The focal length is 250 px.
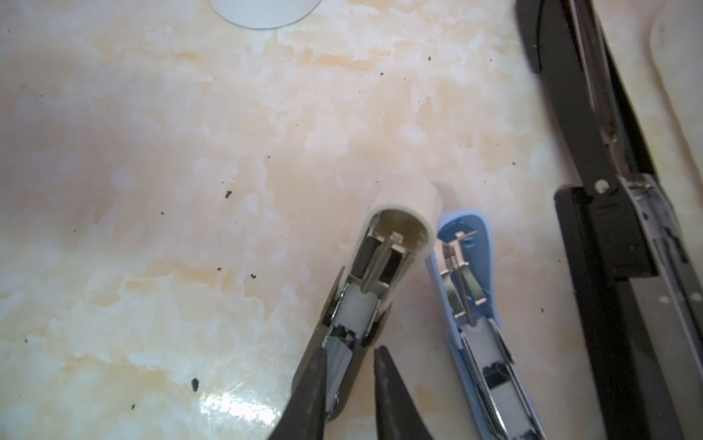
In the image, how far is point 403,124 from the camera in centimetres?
15.2

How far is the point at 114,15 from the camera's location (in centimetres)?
16.9

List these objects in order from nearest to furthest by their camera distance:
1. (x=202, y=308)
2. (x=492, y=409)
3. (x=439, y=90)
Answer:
(x=492, y=409)
(x=202, y=308)
(x=439, y=90)

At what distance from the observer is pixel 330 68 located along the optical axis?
161 millimetres

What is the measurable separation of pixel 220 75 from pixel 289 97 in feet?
0.157

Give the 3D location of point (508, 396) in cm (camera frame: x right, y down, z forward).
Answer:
(7.1, 7.3, 11.0)

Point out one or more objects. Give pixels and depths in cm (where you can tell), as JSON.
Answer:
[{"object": "blue stapler", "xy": [469, 304], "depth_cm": 11.2}, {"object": "cream stapler", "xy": [395, 244]}, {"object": "long black stapler", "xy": [604, 198], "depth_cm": 12.1}]

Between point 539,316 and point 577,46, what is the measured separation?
13.7cm

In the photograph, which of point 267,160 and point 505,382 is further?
point 267,160

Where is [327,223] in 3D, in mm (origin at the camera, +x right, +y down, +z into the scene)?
(-12, 2, 139)

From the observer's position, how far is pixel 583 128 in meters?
0.129

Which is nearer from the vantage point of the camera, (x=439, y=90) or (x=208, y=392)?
(x=208, y=392)

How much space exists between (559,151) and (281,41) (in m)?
0.189

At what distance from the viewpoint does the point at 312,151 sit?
148 millimetres

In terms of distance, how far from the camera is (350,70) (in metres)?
0.160

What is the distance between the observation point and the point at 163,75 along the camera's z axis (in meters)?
0.159

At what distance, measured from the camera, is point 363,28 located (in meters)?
0.167

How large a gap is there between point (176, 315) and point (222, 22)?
0.177 m
